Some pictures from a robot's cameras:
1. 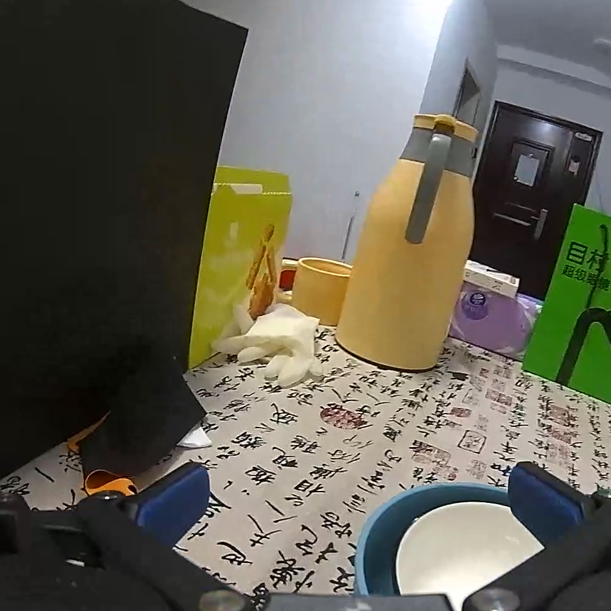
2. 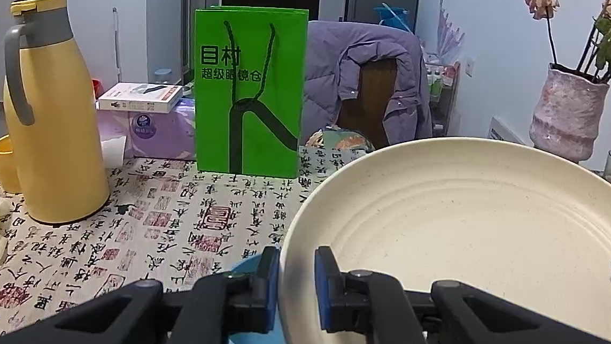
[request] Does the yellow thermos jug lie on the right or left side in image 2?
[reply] left
